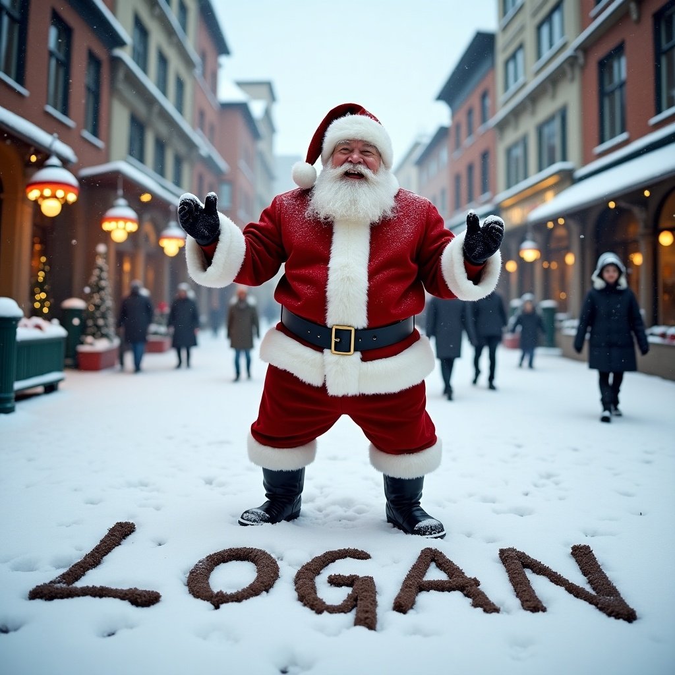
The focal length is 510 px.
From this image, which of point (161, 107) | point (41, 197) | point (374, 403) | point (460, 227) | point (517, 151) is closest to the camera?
point (374, 403)

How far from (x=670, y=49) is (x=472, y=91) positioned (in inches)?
546

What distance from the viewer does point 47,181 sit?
7.50 meters

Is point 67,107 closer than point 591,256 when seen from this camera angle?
Yes

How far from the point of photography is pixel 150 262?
1781 cm

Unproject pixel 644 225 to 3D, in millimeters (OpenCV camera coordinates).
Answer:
(6287, -2303, 10406)

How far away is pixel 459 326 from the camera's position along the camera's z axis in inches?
295

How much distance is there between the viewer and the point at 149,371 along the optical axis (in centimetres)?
1045

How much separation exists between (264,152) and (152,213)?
23620 millimetres

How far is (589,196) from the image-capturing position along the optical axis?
11.1 m

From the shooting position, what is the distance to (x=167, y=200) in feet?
44.7

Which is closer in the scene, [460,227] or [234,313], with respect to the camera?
[234,313]

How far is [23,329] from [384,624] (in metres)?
6.34

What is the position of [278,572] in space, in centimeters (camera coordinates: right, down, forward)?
(-26, 102, 220)

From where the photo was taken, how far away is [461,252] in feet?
7.84

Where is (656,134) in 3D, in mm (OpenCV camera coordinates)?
(6475, -4109, 10297)

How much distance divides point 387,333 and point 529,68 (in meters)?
18.3

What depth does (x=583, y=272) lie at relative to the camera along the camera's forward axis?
532 inches

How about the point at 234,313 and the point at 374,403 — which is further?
the point at 234,313

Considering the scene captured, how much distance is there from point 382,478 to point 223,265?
2.17 m

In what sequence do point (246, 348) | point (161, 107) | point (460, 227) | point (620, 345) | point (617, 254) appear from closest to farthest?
point (620, 345)
point (246, 348)
point (617, 254)
point (161, 107)
point (460, 227)

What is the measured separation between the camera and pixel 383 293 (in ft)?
7.98

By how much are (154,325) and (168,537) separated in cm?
1285
